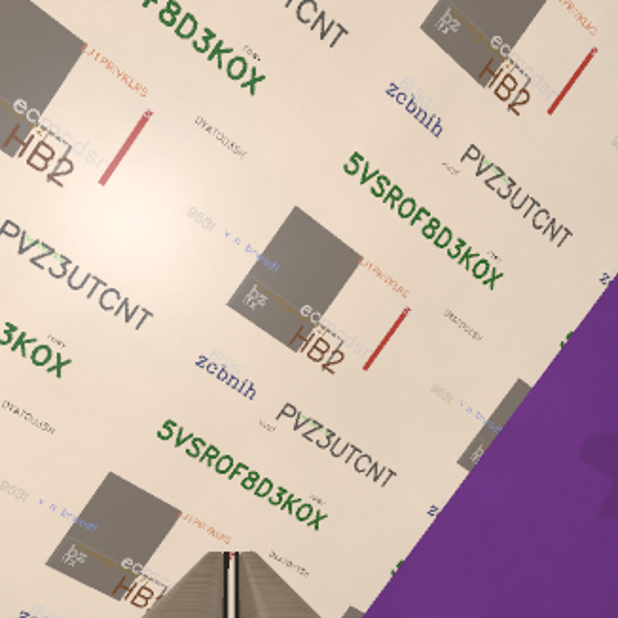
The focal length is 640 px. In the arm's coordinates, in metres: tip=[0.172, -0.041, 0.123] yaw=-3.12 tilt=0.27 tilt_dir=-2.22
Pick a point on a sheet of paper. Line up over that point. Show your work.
Sheet of paper: at (120, 309)
Where the gripper would land: (192, 437)
Error right in the picture ≈ -0.018 m
Error up in the picture ≈ 0.036 m
Picture right, in the arm's axes = (cos(yaw), sin(yaw)) = (cos(-3.12), sin(-3.12)) = (-1.000, -0.022)
Picture up, in the arm's axes = (-sin(yaw), cos(yaw)) = (0.022, -1.000)
Move = error right * picture right + error up * picture up = -0.018 * (-1.000, -0.022) + 0.036 * (0.022, -1.000) = (0.019, -0.036) m
Target = tip + move = (0.172, -0.041) + (0.019, -0.036) = (0.191, -0.077) m
Length of the move = sqrt(0.019^2 + (-0.036)^2) = 0.041 m
Lined up before moving (within 0.02 m)? 0.041 >= 0.02, so no
